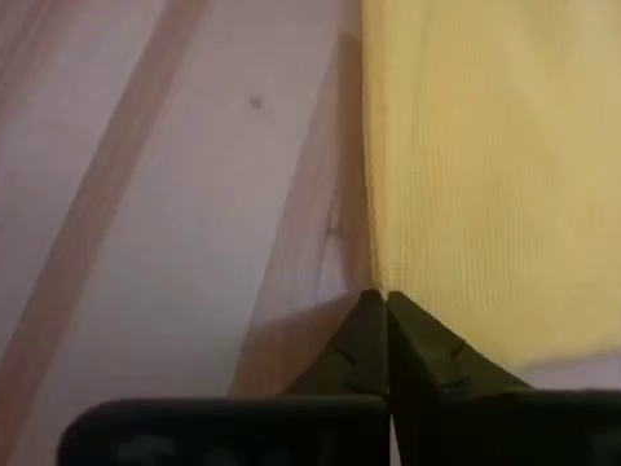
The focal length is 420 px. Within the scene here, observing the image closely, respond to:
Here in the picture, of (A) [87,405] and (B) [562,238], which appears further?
(B) [562,238]

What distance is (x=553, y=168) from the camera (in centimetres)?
12.6

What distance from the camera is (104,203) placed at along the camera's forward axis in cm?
8.2

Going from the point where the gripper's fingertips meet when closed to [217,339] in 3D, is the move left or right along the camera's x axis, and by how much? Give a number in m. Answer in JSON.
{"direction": "left", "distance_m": 0.037}

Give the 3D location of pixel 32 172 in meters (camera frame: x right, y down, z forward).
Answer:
(-0.050, -0.011, 0.079)

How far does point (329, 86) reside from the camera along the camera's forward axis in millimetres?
101

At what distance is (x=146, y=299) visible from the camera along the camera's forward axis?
0.270ft

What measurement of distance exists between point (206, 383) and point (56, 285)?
3.3cm

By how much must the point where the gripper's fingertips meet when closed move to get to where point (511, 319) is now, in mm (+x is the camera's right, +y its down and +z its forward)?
(39, 6, 7)

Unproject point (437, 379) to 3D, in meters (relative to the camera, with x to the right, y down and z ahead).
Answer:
(0.019, 0.022, 0.061)

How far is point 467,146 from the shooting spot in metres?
0.119

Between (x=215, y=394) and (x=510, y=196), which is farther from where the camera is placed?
(x=510, y=196)

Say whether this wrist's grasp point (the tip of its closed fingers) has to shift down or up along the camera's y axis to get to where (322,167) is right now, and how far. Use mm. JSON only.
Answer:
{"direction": "up", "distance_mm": 34}

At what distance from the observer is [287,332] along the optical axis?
0.297 ft

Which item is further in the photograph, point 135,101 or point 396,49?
point 396,49

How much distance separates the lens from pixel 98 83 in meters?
0.085

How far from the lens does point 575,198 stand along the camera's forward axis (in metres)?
0.127

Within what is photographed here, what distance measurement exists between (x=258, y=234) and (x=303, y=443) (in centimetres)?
5.9

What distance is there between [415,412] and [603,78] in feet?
0.437

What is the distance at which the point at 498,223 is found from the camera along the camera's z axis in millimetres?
118

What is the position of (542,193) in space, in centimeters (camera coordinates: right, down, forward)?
(7.1, -1.2, 12.4)

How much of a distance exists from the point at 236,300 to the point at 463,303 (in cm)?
6.2

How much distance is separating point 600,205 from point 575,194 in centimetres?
1.1

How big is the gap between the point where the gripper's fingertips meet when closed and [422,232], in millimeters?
23

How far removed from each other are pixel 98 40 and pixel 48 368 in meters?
0.062
